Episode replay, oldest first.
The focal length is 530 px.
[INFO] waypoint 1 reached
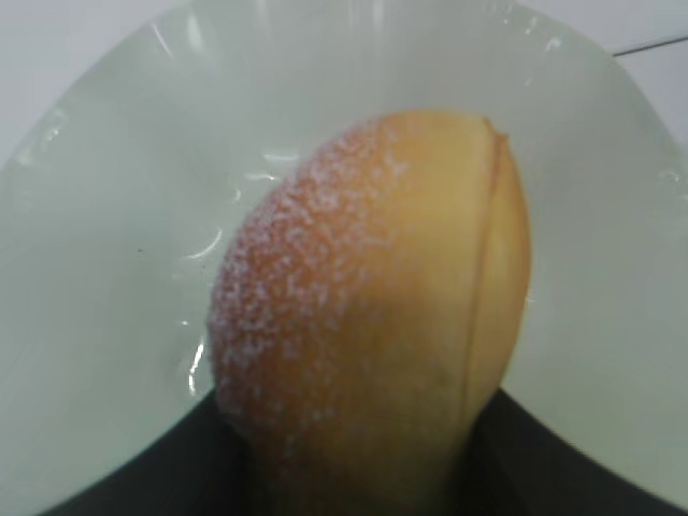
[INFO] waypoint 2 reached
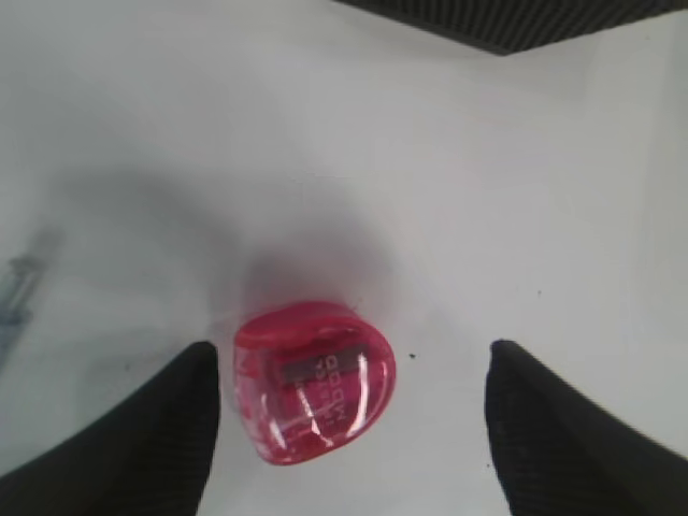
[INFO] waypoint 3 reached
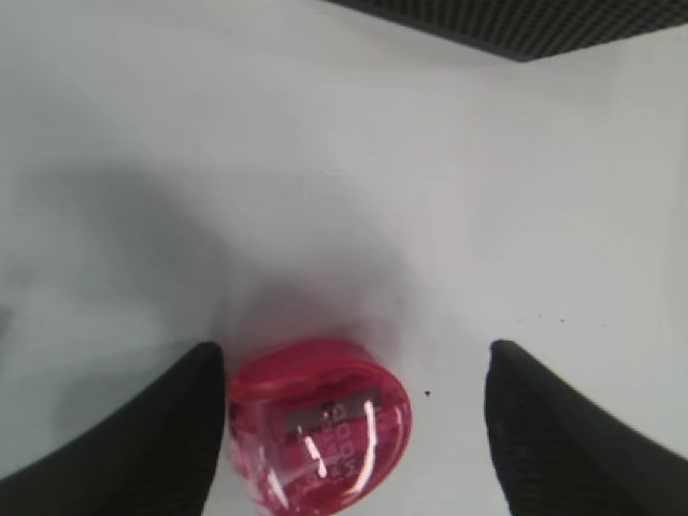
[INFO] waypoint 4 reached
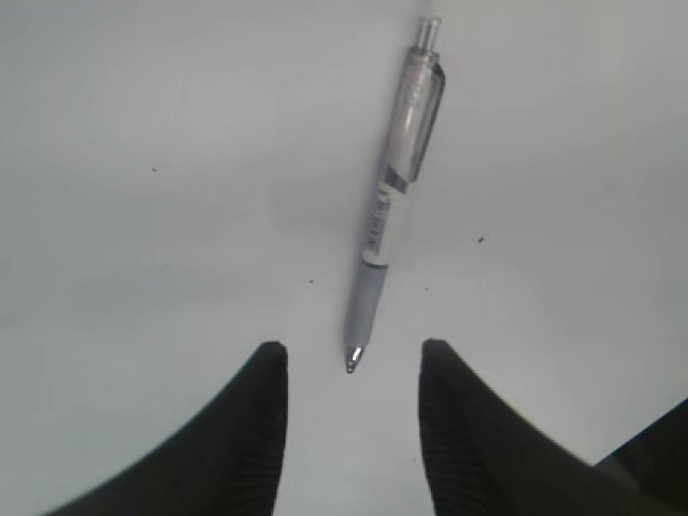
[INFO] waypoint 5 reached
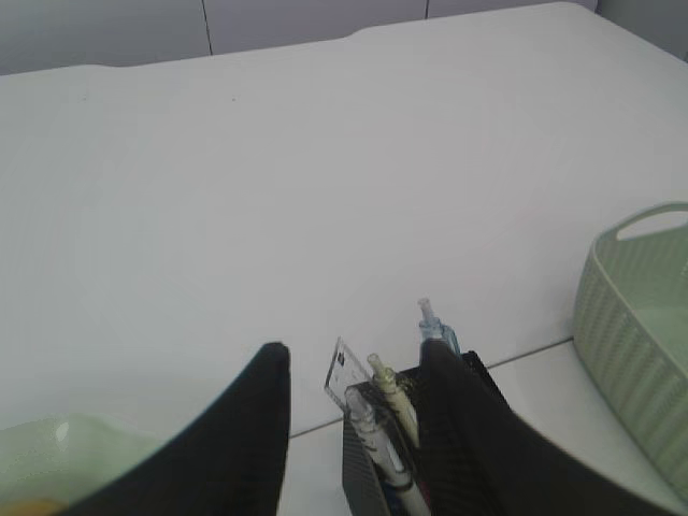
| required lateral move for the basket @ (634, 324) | right |
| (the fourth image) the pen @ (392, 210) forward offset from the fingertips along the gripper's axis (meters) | 0.09 |
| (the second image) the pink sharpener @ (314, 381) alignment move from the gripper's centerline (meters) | left by 0.01; down by 0.01 |
